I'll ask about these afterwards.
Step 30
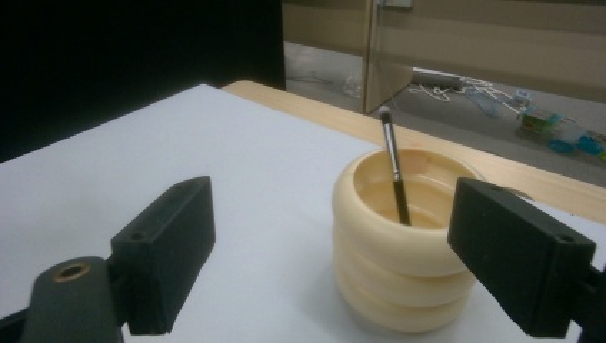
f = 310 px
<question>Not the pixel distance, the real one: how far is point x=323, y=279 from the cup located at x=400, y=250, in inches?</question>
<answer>4.2 in</answer>
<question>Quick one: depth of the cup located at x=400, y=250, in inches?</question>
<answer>6.6 in</answer>
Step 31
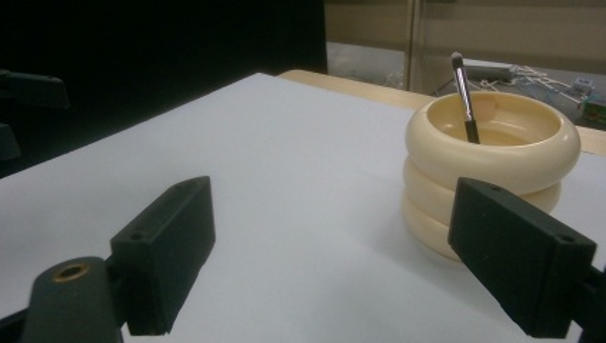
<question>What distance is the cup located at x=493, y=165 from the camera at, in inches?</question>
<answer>7.0 in</answer>
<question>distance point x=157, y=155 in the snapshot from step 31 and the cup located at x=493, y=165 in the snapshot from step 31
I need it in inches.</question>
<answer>15.5 in</answer>
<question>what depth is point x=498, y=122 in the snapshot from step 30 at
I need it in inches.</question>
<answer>64.7 in</answer>
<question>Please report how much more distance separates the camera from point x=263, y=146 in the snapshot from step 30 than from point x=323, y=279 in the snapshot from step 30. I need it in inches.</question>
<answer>6.3 in</answer>
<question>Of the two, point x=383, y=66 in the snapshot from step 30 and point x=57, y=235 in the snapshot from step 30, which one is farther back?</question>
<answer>point x=383, y=66 in the snapshot from step 30</answer>
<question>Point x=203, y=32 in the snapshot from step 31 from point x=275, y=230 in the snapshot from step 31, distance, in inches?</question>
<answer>31.8 in</answer>
